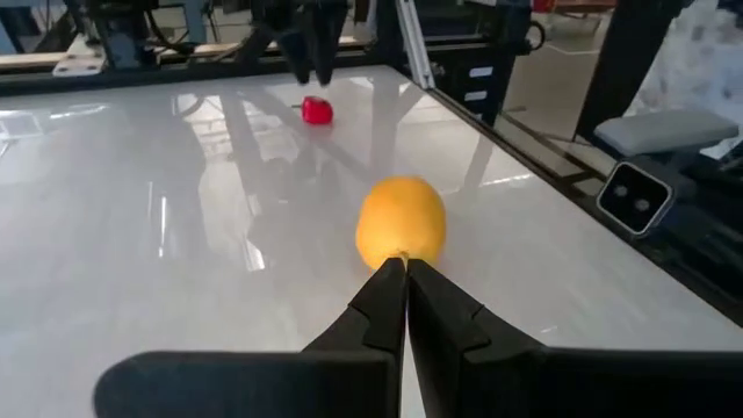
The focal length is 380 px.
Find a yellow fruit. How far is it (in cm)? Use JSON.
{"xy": [399, 223], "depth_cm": 21.1}
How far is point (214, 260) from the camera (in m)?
0.244
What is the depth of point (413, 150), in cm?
37.4
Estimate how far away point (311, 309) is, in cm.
21.8
